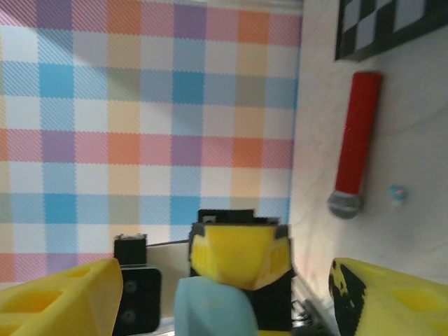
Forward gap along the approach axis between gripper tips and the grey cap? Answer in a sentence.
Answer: In the pointing direction, the distance still to close between the jaws and the grey cap is 11.6 in.
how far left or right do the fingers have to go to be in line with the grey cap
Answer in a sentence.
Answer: Taken left-right from the claw, the grey cap is located 7.5 in to the right.
